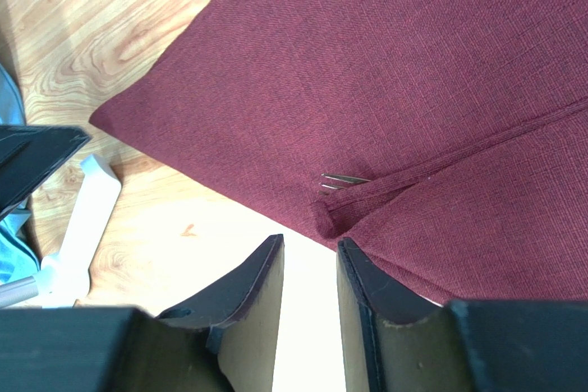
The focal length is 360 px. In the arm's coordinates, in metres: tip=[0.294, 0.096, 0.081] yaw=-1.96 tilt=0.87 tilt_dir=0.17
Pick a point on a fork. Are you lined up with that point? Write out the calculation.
Fork: at (339, 178)
Going straight down, the gripper lands at: (371, 214)
Offset right in the image ≈ -0.021 m
Offset up in the image ≈ 0.019 m
Image right, in the arm's axes = (cos(yaw), sin(yaw)) = (cos(-1.96), sin(-1.96)) = (-0.379, -0.925)
Image up, in the arm's axes = (-sin(yaw), cos(yaw)) = (0.925, -0.379)
Move = offset right * image right + offset up * image up = -0.021 * (-0.379, -0.925) + 0.019 * (0.925, -0.379) = (0.026, 0.012) m
Target = tip + move = (0.294, 0.096) + (0.026, 0.012) = (0.320, 0.108) m
Length of the move = sqrt(0.026^2 + 0.012^2) = 0.029 m
Lined up (within 0.02 m)? 0.029 >= 0.02, so no
